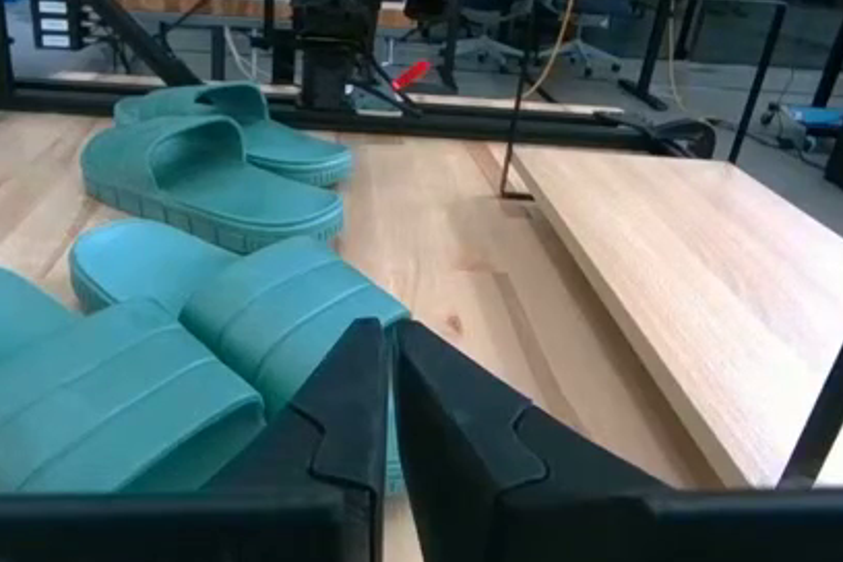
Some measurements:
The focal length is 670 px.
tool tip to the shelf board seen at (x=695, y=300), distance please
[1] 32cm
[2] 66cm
1
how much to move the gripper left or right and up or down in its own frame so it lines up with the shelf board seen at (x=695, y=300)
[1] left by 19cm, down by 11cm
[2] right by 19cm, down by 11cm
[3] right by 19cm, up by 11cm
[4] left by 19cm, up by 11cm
2
